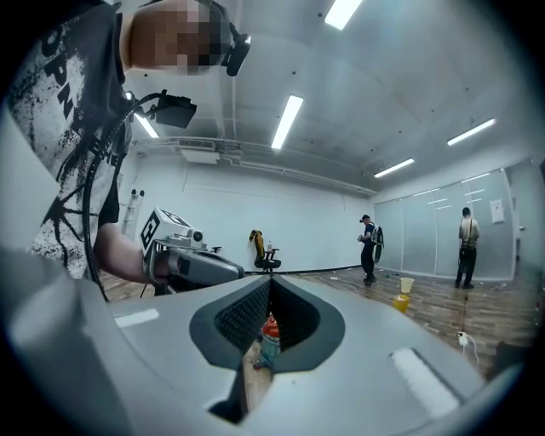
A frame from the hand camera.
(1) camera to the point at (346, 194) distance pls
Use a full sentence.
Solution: In this image, the depth of the point at (346, 194) is roughly 4.34 meters.
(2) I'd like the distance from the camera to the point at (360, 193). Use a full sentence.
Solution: The camera sees the point at (360, 193) at a depth of 4.54 meters.
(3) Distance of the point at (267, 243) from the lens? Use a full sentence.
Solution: Seen from the camera, the point at (267, 243) lies at a depth of 3.43 meters.
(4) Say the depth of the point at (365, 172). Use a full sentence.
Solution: Along the camera's viewing axis, the point at (365, 172) is 3.26 meters out.
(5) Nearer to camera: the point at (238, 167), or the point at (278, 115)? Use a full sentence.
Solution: In the comparison between the point at (238, 167) and the point at (278, 115), the closer to the camera is the point at (278, 115).
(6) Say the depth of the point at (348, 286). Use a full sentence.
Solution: Judging by eye, the point at (348, 286) is 2.38 meters from the camera.
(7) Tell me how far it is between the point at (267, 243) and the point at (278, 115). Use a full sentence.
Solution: The distance from the point at (267, 243) to the point at (278, 115) is 3.19 meters.
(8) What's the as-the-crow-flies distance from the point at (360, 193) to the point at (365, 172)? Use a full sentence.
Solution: A straight line from the point at (360, 193) to the point at (365, 172) would be 1.55 meters long.
